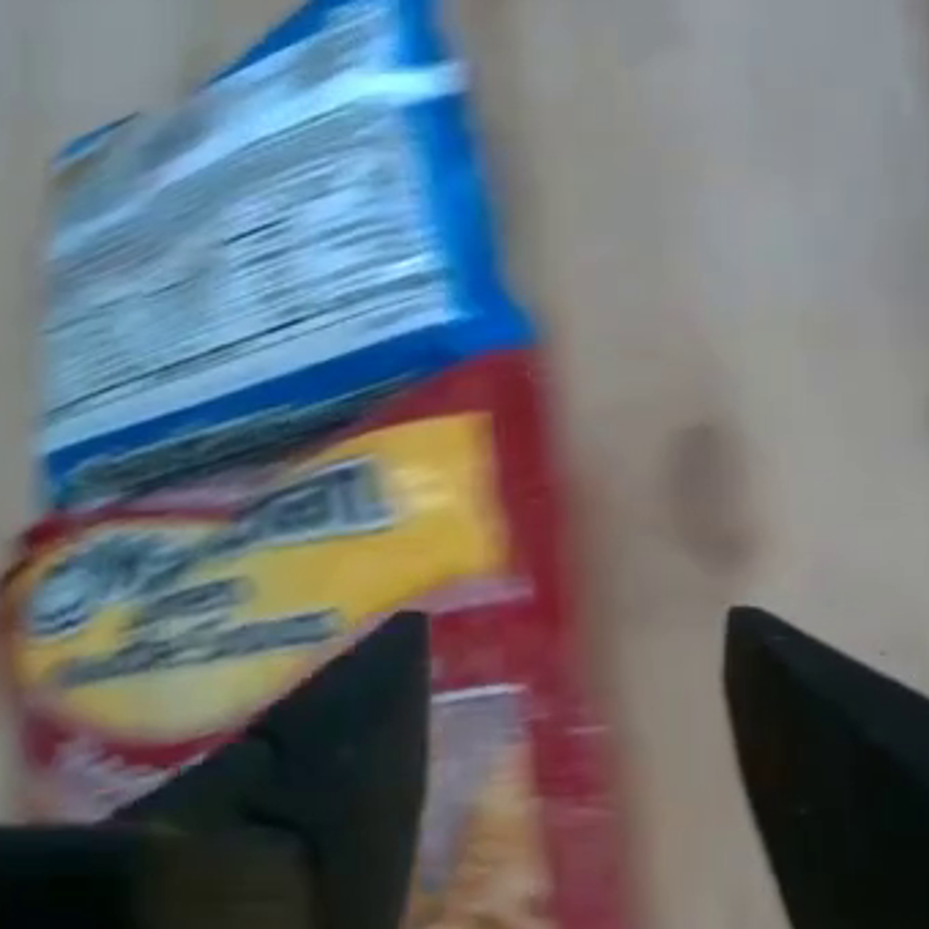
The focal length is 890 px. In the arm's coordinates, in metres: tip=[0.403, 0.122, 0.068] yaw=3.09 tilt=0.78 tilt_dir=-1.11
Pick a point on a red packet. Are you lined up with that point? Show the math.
Red packet: pixel (269, 591)
Spot straight below the gripper: (722, 688)
Offset right in the picture: about -0.078 m
Offset up in the picture: about 0.018 m
Picture right, in the arm's axes = (cos(yaw), sin(yaw)) = (cos(3.09), sin(3.09)) = (-0.999, 0.052)
Picture up, in the arm's axes = (-sin(yaw), cos(yaw)) = (-0.052, -0.999)
Move = offset right * picture right + offset up * picture up = -0.078 * (-0.999, 0.052) + 0.018 * (-0.052, -0.999) = (0.077, -0.022) m
Target = tip + move = (0.403, 0.122) + (0.077, -0.022) = (0.480, 0.100) m
Distance to move = sqrt(0.077^2 + (-0.022)^2) = 0.080 m
Lined up (within 0.02 m)? 0.080 >= 0.02, so no
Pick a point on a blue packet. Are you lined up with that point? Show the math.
Blue packet: pixel (269, 247)
Spot straight below the gripper: (722, 688)
Offset right in the picture: about -0.086 m
Offset up in the picture: about 0.097 m
Picture right, in the arm's axes = (cos(yaw), sin(yaw)) = (cos(3.09), sin(3.09)) = (-0.999, 0.052)
Picture up, in the arm's axes = (-sin(yaw), cos(yaw)) = (-0.052, -0.999)
Move = offset right * picture right + offset up * picture up = -0.086 * (-0.999, 0.052) + 0.097 * (-0.052, -0.999) = (0.081, -0.101) m
Target = tip + move = (0.403, 0.122) + (0.081, -0.101) = (0.484, 0.021) m
Distance to move = sqrt(0.081^2 + (-0.101)^2) = 0.129 m
Lined up (within 0.02 m)? 0.129 >= 0.02, so no
